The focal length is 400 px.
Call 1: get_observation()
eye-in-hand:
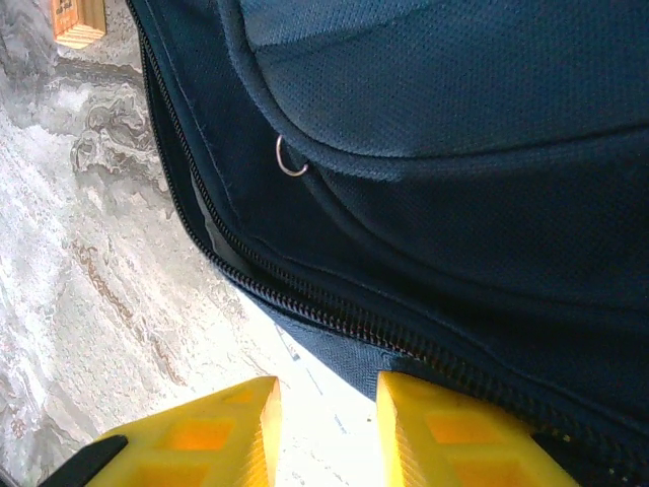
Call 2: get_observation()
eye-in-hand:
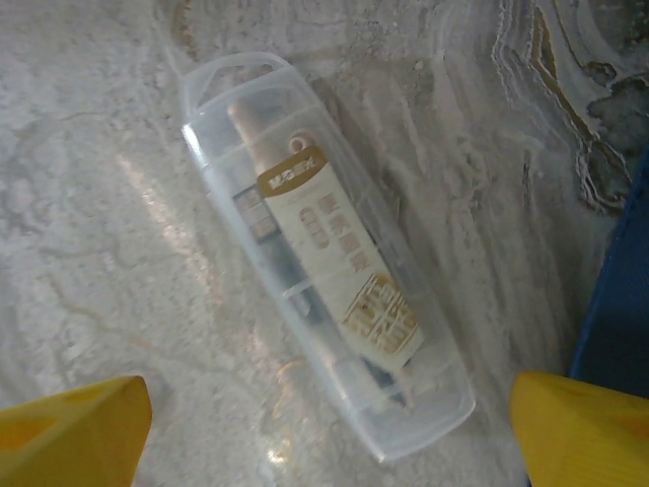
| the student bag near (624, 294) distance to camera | 13 centimetres |
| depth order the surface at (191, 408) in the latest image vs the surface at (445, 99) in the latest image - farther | the surface at (191, 408) in the latest image |
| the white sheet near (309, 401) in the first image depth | 17 centimetres |
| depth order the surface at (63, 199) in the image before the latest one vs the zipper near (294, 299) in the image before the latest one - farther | the surface at (63, 199) in the image before the latest one |
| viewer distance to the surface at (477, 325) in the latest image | 14 centimetres |
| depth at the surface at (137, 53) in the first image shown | 21 centimetres |
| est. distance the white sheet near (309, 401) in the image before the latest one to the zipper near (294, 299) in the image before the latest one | 9 centimetres |
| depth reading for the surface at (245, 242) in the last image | 14 centimetres |
